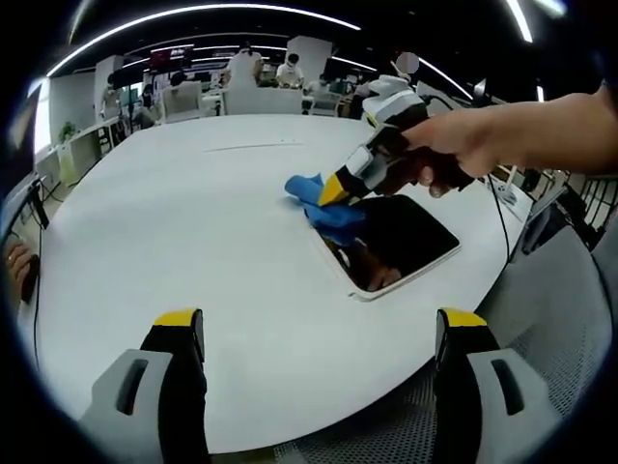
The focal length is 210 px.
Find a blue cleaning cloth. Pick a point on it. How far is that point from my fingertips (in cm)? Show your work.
Where the fingertips would meet: pixel (313, 312), depth ≈ 12.4 cm
Blue cleaning cloth: pixel (335, 221), depth ≈ 26.5 cm
Ahead = object depth − fingertip depth = 26.5 − 12.4 = 14.1 cm
Right of the fingertips ≈ 2.7 cm
Down from the fingertips ≈ -6.5 cm
Total distance = √(ahead² + right² + down²) = √(14.1² + 2.7² + (-6.5)²) = 15.8 cm
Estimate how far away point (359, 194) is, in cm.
25.6
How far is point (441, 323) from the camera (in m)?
0.085
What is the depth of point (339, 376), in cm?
14.3
